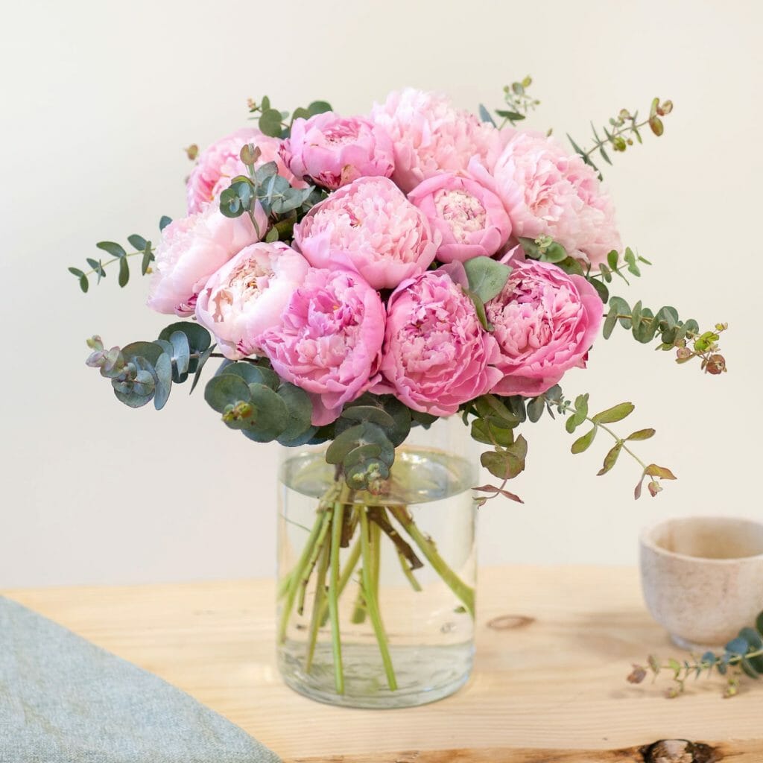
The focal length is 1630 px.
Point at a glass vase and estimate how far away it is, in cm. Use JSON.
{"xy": [378, 574], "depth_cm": 113.1}
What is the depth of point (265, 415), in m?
0.971
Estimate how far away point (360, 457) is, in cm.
99.8
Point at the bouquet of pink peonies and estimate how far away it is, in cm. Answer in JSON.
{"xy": [390, 305], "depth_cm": 98.6}
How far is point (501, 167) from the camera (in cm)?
103.7
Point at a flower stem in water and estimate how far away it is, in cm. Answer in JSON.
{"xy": [372, 598], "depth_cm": 112.7}
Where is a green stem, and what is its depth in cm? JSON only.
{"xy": [336, 597], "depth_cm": 112.9}
